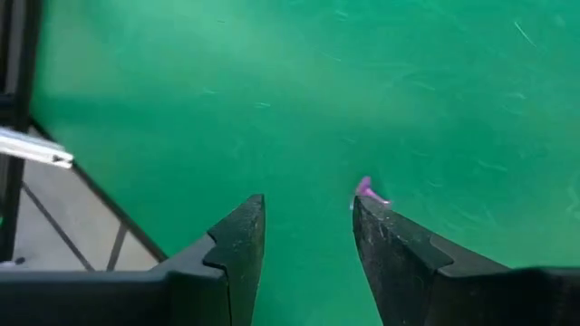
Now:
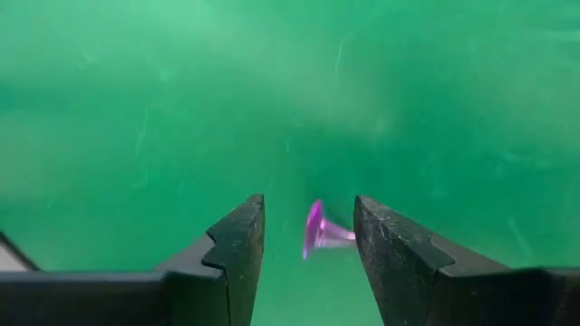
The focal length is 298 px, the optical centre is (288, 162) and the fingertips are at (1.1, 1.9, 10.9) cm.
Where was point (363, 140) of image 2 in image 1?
[409, 136]
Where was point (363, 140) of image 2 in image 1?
[409, 136]
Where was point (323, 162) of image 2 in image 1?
[372, 151]
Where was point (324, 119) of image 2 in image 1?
[369, 120]
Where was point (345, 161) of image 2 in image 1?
[388, 151]
